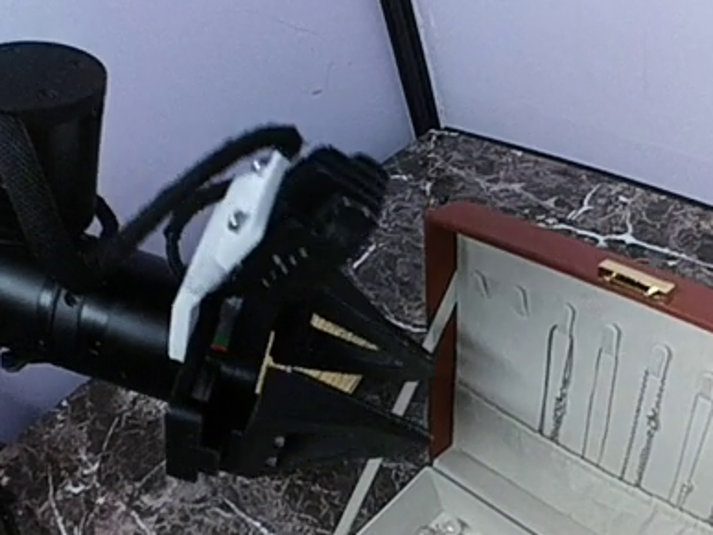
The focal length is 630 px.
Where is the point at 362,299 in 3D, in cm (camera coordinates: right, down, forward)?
(0.2, 1.3, 25.6)

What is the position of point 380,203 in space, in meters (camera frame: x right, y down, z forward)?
(0.007, -0.018, 0.179)

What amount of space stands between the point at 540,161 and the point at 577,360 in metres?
0.48

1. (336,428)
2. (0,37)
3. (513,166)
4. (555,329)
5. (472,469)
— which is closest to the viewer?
(336,428)

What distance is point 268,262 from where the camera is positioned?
0.18m

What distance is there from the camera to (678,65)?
21.68 inches

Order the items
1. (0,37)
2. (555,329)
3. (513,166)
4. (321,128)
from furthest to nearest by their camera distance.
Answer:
1. (321,128)
2. (513,166)
3. (0,37)
4. (555,329)

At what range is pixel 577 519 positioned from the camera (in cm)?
32.2

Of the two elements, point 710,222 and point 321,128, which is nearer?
point 710,222

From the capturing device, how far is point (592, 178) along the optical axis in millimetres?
679

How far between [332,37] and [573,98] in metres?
0.32

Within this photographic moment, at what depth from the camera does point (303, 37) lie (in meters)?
0.75

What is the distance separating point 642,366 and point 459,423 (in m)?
0.15

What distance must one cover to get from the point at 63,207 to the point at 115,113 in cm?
48.4

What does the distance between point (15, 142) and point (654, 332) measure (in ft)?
0.84

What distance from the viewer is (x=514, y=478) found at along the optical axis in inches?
14.04

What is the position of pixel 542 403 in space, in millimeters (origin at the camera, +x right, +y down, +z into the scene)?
(98, 72, 319)

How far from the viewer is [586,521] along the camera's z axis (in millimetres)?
317

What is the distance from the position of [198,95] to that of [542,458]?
1.812ft

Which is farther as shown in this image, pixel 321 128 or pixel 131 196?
pixel 321 128

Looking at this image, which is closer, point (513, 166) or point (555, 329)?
point (555, 329)

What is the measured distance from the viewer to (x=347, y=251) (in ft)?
0.58

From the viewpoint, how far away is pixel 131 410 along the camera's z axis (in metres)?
0.59
